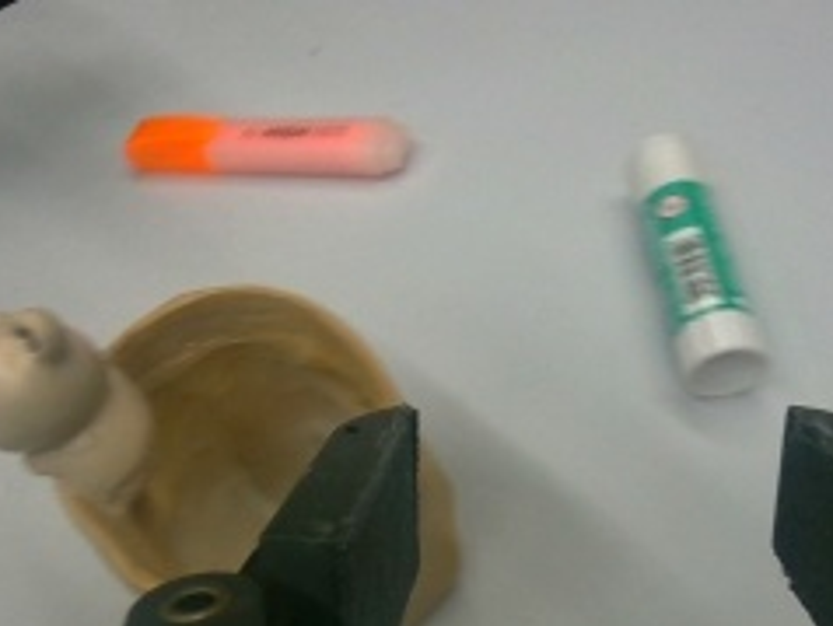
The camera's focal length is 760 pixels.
Measured point to point, the glue stick at pixel column 715, row 326 and the tan cup at pixel column 250, row 372 are 0.126 meters apart.
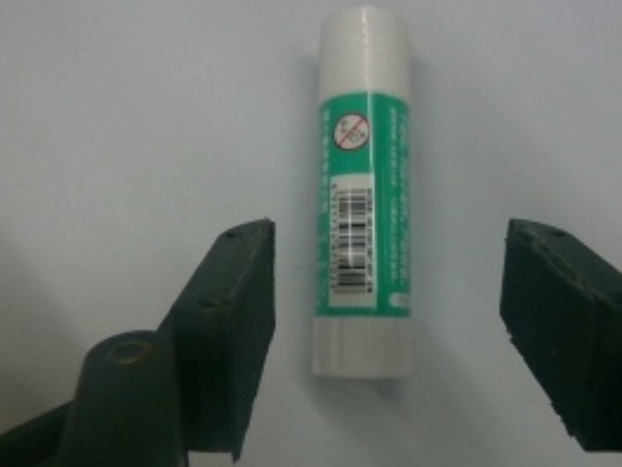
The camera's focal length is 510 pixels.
Measured point to point, the glue stick at pixel column 364, row 350 and the barcoded label at pixel column 352, row 211 are 0.033 meters apart.
